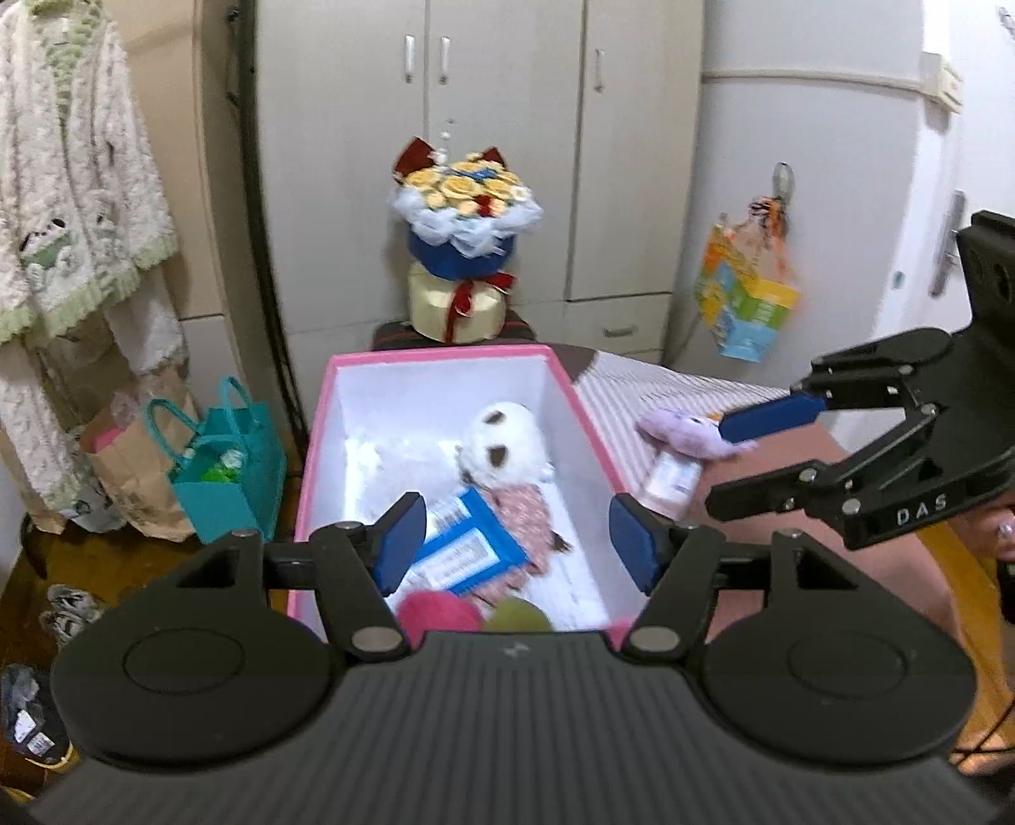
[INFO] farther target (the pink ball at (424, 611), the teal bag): The teal bag.
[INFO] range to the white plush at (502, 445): 40 cm.
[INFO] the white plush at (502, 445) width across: 8 cm.
